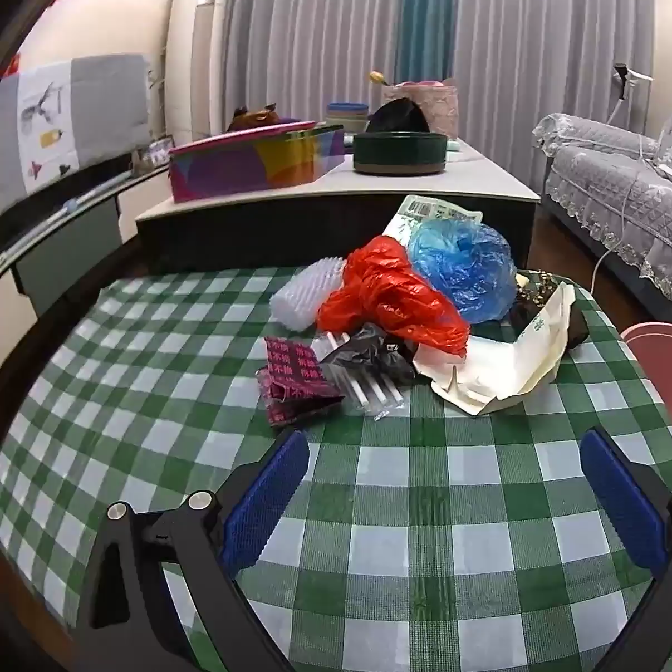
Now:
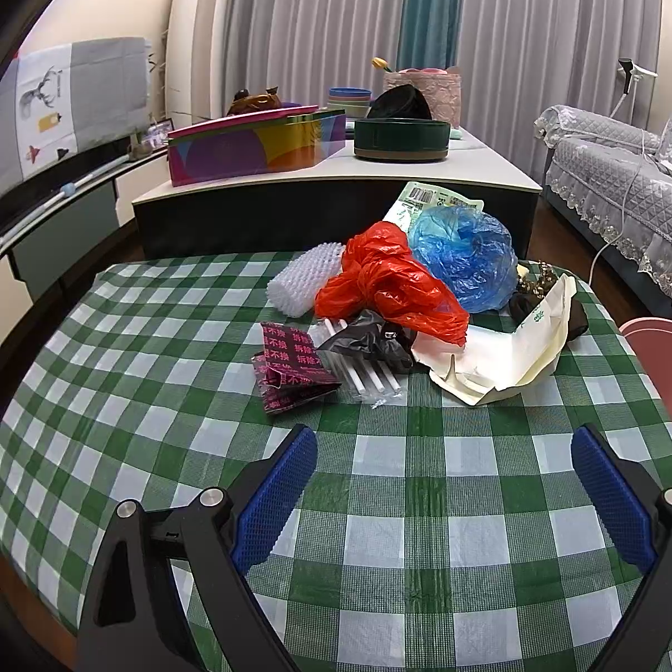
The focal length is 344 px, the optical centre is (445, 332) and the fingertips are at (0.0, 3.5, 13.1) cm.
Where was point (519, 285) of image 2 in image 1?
[519, 295]
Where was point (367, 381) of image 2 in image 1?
[370, 393]
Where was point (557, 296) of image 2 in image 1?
[555, 304]
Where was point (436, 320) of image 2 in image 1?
[437, 332]
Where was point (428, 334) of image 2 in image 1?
[430, 345]
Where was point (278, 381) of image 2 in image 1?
[282, 395]
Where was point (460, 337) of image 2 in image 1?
[461, 348]
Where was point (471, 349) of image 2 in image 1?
[472, 360]
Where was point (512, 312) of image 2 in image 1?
[513, 322]
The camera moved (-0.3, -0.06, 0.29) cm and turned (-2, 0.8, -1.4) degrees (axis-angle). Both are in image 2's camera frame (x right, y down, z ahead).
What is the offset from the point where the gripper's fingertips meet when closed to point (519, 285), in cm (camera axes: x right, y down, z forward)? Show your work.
Match in image 1: (519, 295)
Lens distortion: small
With the camera's turn undone = (519, 295) rotated by (2, -0.8, 1.4) degrees = (515, 285)
Disparity in x = 515 - 519 = -4 px, too small to triangulate
Depth by eye ≈ 32.7 cm
Right of the camera ≈ 7.2 cm
Down from the camera ≈ -4.6 cm
Offset = (right, down, depth) - fingertips = (7.2, -4.6, 32.7) - (0.0, 3.5, 13.1) = (7.2, -8.1, 19.6) cm
If I closed now, would that point be between the fingertips? no
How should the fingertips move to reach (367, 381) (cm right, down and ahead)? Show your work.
Match in image 1: (370, 393)
Lens distortion: small
With the camera's turn undone = (370, 393) rotated by (2, -0.8, 1.4) degrees = (364, 379)
Disparity in x = 364 - 367 = -3 px, too small to triangulate
Depth by eye ≈ 24.1 cm
Right of the camera ≈ -5.6 cm
Down from the camera ≈ 3.5 cm
Offset = (right, down, depth) - fingertips = (-5.6, 3.5, 24.1) - (0.0, 3.5, 13.1) = (-5.6, 0.0, 11.0) cm
If I closed now, would that point be between the fingertips? no
